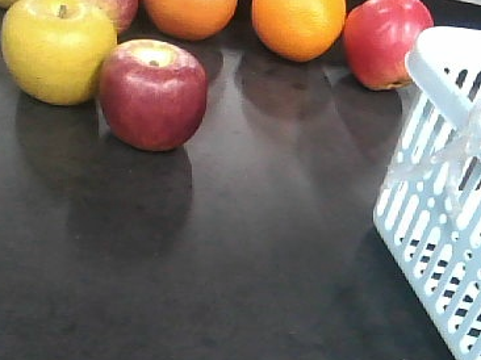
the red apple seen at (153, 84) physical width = 3.0 inches.
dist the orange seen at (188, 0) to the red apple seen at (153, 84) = 7.2 inches.
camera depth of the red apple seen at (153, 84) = 18.3 inches.
